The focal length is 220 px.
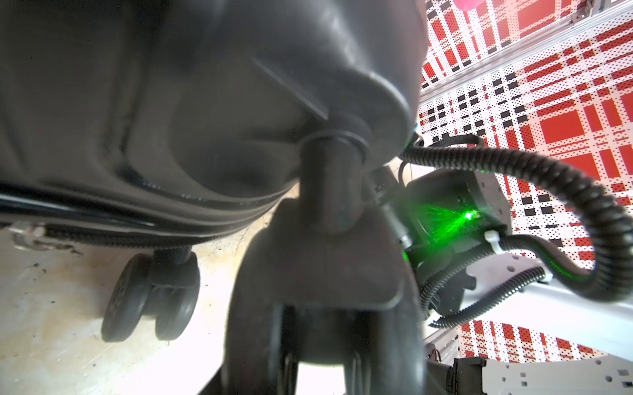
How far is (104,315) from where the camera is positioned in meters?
0.156

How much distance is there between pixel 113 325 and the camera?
0.488ft

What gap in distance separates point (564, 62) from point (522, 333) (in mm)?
700

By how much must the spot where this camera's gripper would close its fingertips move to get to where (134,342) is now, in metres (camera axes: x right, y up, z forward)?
(-0.139, -0.054, 0.071)

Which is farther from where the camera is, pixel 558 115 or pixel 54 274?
pixel 558 115

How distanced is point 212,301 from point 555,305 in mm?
318

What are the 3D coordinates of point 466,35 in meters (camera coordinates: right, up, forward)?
(0.431, 0.435, 0.642)

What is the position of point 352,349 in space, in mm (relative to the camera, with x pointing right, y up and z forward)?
(9, -38, 59)

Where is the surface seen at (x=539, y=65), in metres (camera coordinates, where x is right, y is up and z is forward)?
(0.647, 0.355, 0.644)

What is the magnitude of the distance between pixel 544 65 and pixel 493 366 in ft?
2.532

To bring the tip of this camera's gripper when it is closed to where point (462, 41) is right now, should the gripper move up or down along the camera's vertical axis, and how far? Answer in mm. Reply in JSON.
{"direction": "up", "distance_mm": 479}

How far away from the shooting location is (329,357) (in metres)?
0.064

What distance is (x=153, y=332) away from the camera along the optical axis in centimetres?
17.6

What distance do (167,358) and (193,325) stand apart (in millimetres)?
26

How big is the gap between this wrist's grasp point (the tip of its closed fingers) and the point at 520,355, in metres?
0.792

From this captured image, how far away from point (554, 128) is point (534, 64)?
19.3 centimetres

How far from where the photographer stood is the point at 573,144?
58.3 centimetres

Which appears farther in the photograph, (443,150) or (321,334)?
(443,150)

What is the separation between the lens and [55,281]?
144 millimetres

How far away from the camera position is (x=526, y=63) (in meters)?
0.664

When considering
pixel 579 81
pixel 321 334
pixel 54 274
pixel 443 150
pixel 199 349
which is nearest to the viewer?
pixel 321 334

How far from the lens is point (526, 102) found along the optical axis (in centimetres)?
65.6

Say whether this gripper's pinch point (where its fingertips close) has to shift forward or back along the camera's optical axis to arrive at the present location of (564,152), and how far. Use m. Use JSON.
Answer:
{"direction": "forward", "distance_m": 0.498}

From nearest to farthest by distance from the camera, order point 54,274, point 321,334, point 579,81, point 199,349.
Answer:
point 321,334
point 54,274
point 199,349
point 579,81

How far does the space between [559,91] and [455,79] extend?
273 mm

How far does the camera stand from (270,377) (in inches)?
2.05

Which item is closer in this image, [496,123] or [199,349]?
[199,349]
